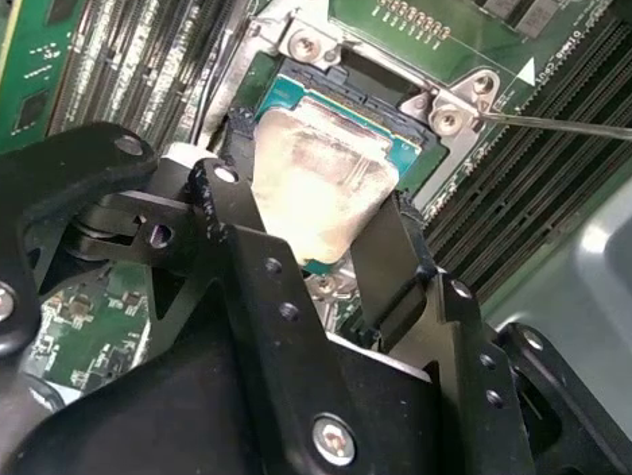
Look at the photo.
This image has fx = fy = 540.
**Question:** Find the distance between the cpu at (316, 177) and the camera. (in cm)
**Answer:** 14.5

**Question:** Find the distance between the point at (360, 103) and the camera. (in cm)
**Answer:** 14.7

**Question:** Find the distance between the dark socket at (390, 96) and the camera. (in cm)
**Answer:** 15.1

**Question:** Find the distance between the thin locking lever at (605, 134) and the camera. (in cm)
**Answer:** 11.6

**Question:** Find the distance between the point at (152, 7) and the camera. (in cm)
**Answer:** 13.1

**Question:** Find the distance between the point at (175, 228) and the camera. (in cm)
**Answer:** 10.3

